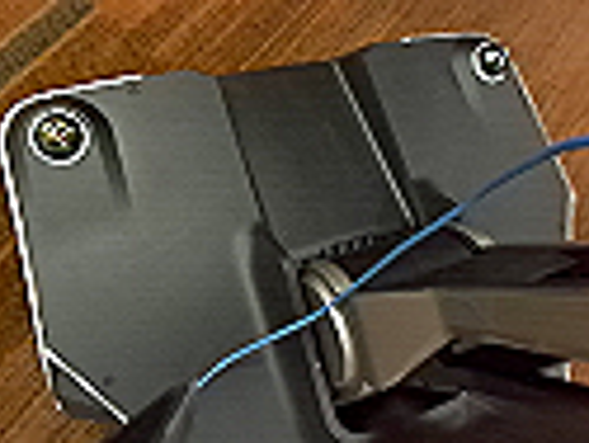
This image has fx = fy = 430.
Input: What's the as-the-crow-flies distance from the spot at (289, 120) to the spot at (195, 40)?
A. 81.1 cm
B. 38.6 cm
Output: B
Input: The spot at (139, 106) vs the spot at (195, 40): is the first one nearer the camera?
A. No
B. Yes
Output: B
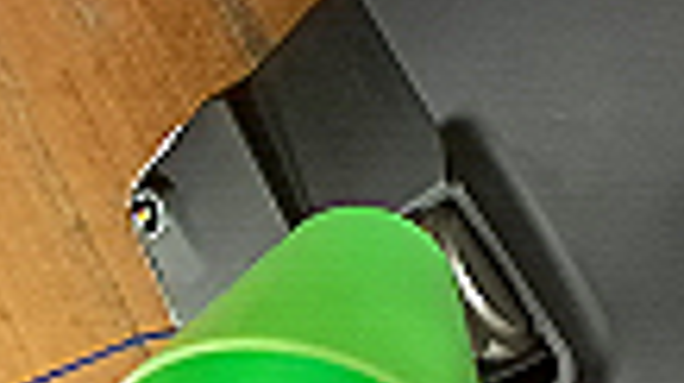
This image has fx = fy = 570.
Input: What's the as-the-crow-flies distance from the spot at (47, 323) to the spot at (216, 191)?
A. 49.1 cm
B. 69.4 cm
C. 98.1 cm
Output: C
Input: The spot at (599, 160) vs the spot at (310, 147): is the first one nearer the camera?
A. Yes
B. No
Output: A
